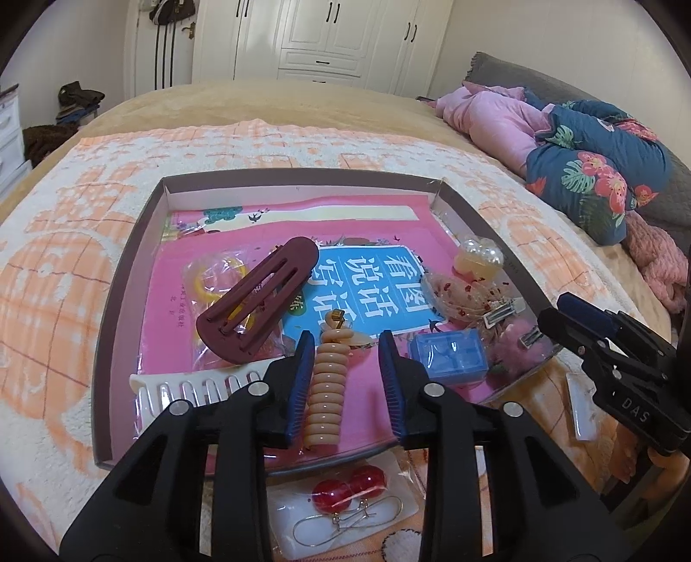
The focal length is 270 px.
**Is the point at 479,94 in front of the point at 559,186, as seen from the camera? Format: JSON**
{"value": false}

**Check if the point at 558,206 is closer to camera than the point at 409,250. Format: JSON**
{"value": false}

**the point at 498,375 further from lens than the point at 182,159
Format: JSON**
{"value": false}

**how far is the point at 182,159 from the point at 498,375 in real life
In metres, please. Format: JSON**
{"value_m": 0.411}

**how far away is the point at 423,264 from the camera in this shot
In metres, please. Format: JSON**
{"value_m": 0.223}

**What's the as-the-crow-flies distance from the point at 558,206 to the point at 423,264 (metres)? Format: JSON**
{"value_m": 0.573}

